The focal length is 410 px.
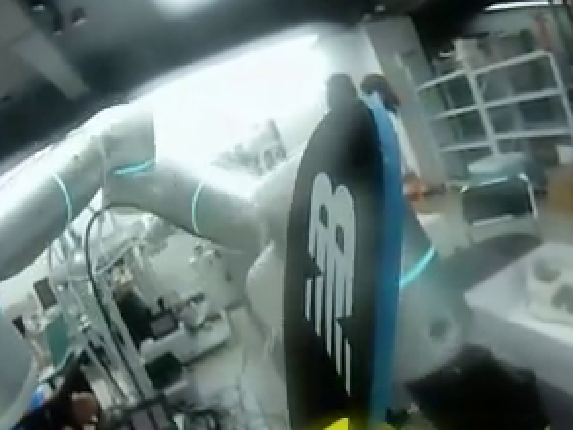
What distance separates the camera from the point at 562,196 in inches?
110.80

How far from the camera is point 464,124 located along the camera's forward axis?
4.471 meters

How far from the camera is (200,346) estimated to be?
332.8 centimetres

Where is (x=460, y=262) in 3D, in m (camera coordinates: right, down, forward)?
(0.511, 0.136, 1.135)

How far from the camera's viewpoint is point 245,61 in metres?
4.490

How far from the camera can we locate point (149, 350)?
303.8cm

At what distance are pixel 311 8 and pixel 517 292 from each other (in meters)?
4.681

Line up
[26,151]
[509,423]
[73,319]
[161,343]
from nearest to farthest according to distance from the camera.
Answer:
[509,423] → [73,319] → [161,343] → [26,151]

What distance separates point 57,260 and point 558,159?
3.826m

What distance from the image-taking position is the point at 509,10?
3699 mm

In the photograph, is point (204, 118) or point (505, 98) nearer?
point (505, 98)

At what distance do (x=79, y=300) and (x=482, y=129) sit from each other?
13.955 feet

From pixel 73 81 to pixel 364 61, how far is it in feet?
10.972

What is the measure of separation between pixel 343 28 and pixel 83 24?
297.8cm

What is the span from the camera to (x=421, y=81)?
15.828 ft

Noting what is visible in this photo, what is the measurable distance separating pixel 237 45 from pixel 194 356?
3329 millimetres

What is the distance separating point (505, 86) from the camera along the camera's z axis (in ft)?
11.790

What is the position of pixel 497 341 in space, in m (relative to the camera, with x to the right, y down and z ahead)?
(0.371, 0.221, 0.637)

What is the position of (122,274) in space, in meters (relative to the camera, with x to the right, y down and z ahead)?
(-1.662, 0.542, 3.885)

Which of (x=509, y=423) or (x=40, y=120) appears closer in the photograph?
(x=509, y=423)

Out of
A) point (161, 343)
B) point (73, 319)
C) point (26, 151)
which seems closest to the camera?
point (73, 319)

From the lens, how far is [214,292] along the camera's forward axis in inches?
161.89
